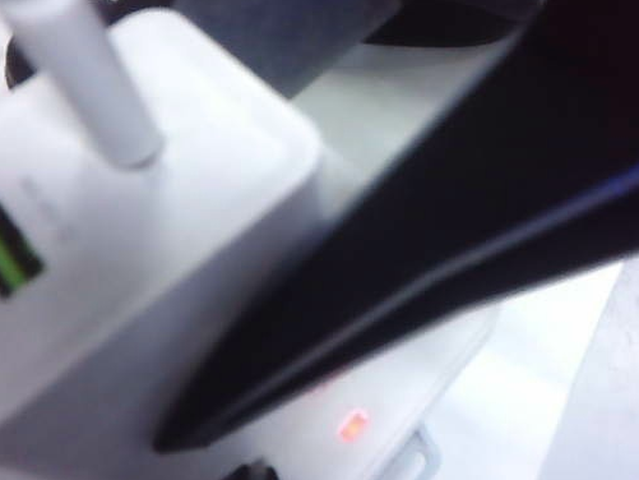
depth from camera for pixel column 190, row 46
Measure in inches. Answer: 2.5 inches
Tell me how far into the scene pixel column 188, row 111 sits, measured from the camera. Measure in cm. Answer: 6.0 centimetres
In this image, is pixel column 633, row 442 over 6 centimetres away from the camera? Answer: yes
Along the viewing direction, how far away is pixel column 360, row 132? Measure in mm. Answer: 193 millimetres
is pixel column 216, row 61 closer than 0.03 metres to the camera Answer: no
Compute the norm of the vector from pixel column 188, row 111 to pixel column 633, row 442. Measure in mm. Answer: 150 millimetres
